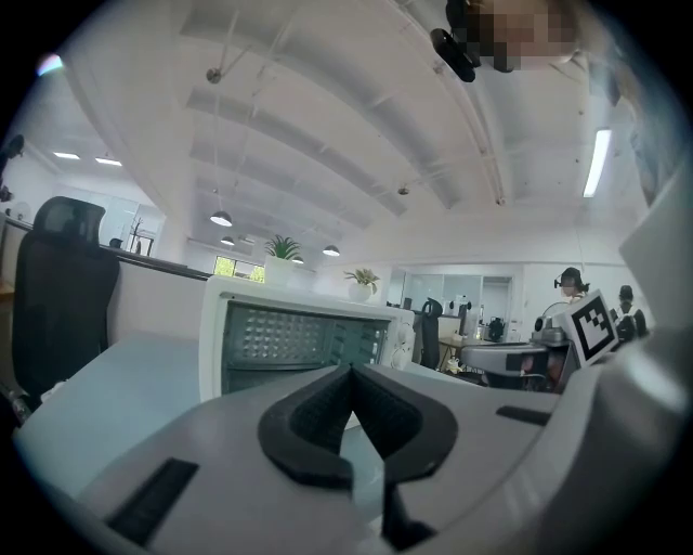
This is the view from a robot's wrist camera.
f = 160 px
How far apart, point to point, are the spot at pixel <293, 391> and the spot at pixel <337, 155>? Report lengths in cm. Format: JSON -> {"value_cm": 361.2}
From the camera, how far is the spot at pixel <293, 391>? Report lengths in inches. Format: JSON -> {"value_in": 2.7}
